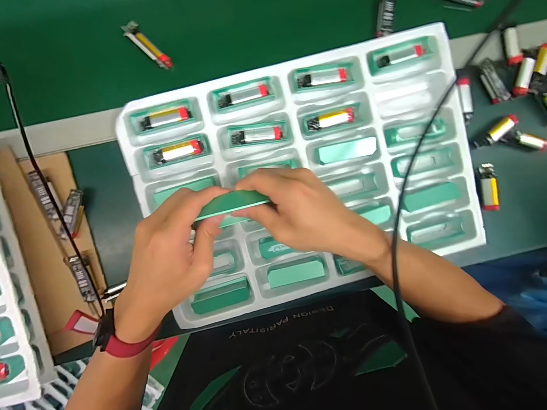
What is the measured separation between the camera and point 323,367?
0.227m

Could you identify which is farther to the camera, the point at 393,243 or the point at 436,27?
the point at 436,27

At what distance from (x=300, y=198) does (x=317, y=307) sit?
206mm

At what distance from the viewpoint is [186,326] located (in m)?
0.337

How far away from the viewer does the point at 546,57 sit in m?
0.342

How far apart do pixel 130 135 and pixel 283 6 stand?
0.380 metres

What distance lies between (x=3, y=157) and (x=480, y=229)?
0.662 meters

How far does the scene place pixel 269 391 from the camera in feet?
0.730

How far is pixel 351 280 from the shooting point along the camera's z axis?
0.343 metres

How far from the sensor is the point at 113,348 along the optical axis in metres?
0.222

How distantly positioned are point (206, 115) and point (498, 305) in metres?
0.408

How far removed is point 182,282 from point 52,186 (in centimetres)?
26.9

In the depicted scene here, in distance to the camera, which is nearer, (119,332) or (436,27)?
(119,332)

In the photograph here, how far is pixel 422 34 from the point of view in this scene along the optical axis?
1.060 ft

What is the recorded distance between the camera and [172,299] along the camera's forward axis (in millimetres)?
219

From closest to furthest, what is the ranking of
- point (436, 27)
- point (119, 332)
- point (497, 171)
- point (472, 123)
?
point (119, 332) < point (436, 27) < point (472, 123) < point (497, 171)

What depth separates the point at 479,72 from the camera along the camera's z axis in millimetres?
347

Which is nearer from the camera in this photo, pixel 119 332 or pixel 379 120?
pixel 119 332

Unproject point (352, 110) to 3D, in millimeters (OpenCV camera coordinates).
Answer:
(109, -130, 335)

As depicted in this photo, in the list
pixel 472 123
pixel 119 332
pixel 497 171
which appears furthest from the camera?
pixel 497 171

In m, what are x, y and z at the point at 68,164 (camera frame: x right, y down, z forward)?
(-0.285, -0.057, 0.338)

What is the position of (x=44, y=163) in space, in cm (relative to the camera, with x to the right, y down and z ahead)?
(-30.8, -5.6, 32.7)

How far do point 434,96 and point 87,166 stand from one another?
504 millimetres
